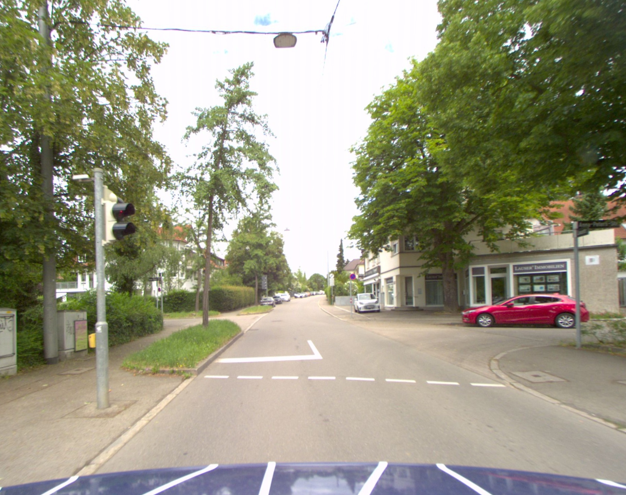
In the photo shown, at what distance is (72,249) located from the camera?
29.2 ft

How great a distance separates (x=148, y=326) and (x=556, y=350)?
586 inches

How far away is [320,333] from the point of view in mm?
15334

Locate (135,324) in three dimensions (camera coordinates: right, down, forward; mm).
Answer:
(-7485, 3175, 12654)

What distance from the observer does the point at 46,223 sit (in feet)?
24.3

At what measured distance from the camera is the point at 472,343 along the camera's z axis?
12.1 m

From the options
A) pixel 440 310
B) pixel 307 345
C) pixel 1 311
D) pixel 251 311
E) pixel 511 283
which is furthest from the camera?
pixel 251 311

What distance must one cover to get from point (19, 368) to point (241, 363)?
17.3ft

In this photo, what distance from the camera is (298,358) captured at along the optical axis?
358 inches

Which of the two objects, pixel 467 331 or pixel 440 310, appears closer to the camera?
pixel 467 331

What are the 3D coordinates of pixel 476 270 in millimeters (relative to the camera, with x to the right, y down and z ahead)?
(9352, 1518, 20689)

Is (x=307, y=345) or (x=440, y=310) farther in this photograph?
(x=440, y=310)

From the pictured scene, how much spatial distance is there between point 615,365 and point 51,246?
12387mm

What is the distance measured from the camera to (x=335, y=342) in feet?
40.6

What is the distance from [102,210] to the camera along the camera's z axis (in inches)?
182

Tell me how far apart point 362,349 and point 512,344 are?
5080 millimetres

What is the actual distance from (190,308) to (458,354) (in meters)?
28.3

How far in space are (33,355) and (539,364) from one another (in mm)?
12192

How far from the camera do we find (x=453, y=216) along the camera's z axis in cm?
2149

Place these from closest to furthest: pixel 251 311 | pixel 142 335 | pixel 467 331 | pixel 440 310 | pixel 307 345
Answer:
pixel 307 345
pixel 142 335
pixel 467 331
pixel 440 310
pixel 251 311

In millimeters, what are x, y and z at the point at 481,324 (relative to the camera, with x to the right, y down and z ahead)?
(7293, 3503, 15262)

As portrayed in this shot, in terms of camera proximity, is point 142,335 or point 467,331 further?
point 467,331

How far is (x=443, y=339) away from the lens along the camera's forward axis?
13.1m
